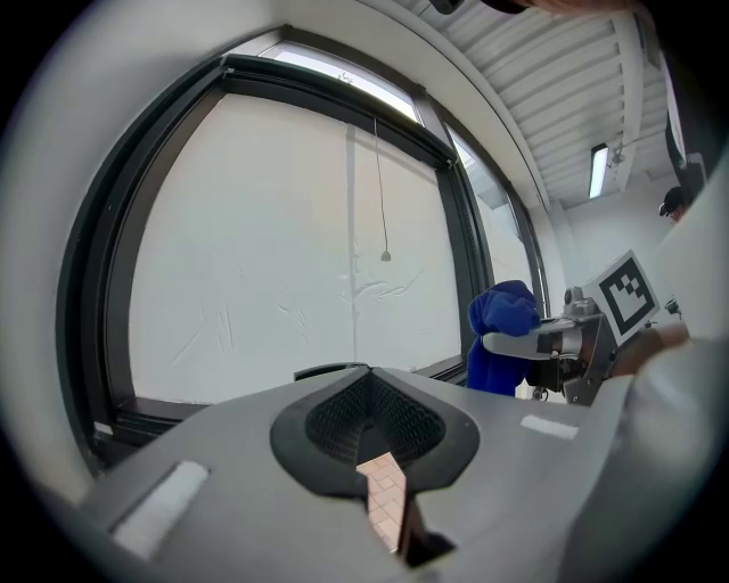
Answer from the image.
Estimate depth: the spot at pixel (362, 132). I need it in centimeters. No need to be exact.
Looks like 45 cm.
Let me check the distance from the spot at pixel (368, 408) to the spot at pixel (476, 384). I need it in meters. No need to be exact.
They're about 0.14 m apart.
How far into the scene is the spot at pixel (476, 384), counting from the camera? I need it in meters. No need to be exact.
The depth is 0.16 m.
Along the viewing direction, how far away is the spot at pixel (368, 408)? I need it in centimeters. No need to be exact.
I'd estimate 10 cm.
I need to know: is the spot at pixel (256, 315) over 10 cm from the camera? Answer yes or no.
Yes
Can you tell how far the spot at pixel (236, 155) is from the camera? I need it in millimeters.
Its depth is about 249 mm.
